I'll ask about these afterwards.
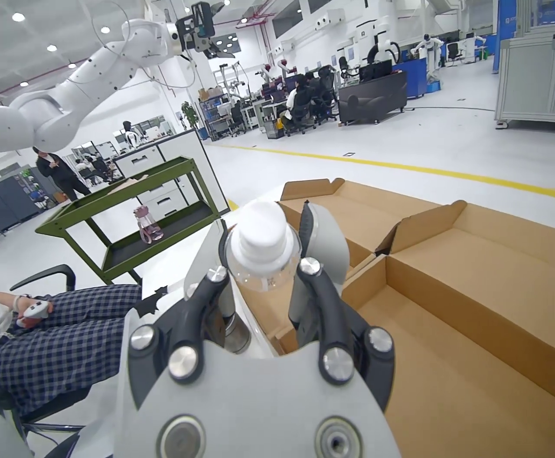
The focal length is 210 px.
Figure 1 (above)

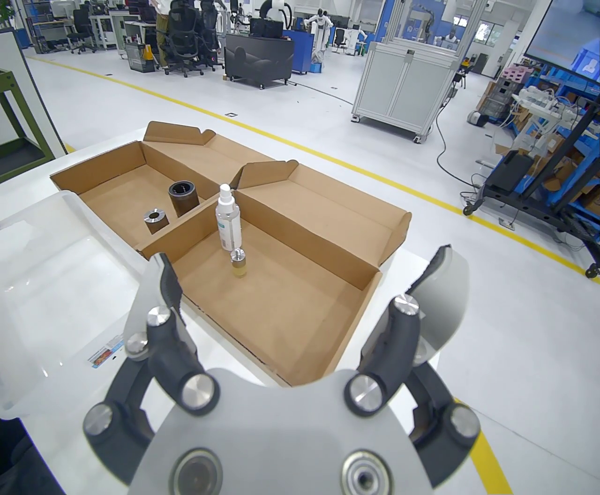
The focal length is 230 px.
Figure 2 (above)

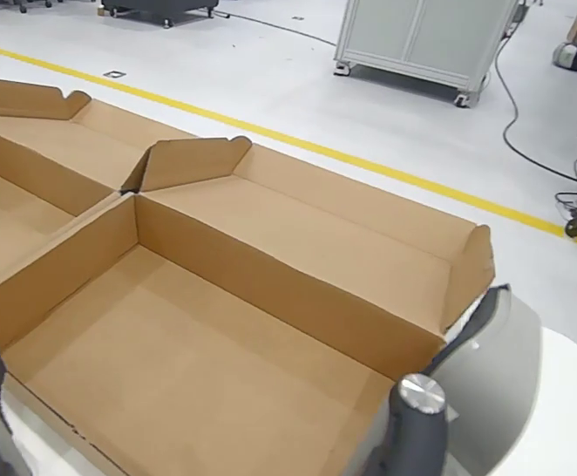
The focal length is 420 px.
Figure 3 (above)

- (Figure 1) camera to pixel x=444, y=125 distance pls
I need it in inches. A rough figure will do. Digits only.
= 98
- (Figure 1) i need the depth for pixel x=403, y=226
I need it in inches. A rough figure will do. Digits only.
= 13
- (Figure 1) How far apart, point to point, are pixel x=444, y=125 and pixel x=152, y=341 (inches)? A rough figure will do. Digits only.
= 140
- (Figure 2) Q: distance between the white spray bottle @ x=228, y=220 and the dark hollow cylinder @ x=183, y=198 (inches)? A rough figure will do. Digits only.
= 5
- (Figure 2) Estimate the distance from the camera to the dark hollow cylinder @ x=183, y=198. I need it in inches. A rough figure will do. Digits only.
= 17
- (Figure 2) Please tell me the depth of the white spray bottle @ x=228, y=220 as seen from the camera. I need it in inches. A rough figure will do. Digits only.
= 15
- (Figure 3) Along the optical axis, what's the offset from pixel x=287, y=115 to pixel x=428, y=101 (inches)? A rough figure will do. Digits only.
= 22
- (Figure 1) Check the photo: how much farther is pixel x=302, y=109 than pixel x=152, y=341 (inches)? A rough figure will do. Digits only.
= 166
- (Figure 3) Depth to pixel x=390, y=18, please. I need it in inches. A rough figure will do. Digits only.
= 116
